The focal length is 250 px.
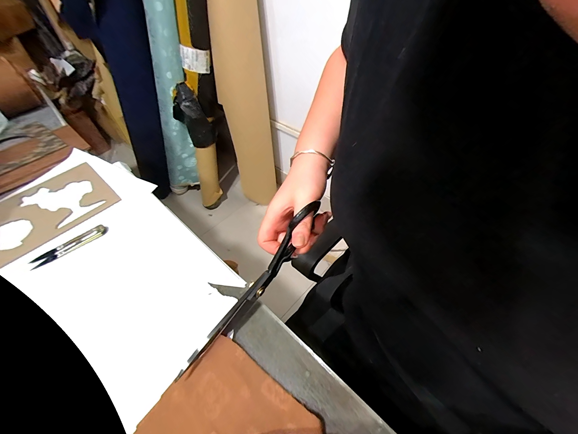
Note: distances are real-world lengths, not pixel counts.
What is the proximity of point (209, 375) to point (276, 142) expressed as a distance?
3.787 feet

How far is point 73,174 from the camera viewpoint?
18.85 inches

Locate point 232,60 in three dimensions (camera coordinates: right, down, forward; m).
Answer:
(-0.226, -0.624, 0.994)

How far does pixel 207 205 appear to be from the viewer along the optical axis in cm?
137.7

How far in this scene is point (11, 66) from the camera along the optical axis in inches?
24.71

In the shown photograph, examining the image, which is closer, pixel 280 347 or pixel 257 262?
pixel 280 347

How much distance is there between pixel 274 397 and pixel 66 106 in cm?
207.2

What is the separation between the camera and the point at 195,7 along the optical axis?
2.675 ft

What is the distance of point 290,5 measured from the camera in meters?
0.913

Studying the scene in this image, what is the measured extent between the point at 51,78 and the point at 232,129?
1.203 m

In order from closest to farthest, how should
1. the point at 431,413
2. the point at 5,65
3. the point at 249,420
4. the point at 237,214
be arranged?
the point at 249,420, the point at 431,413, the point at 5,65, the point at 237,214

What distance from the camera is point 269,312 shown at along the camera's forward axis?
12.21 inches

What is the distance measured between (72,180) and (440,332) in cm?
63.3

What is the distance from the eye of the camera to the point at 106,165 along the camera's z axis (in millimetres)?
488

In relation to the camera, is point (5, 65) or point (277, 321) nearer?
point (277, 321)

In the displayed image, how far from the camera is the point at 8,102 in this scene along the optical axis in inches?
28.24

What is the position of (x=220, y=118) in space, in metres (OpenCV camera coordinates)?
(-0.314, -0.453, 1.147)

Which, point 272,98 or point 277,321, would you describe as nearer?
point 277,321

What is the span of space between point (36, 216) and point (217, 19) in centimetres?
81.5

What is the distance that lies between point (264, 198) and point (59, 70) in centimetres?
137.1

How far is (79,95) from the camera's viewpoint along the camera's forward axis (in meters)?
1.543

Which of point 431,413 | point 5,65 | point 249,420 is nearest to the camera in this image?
point 249,420

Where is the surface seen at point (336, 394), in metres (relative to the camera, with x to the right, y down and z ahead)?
(0.047, 0.177, 0.248)
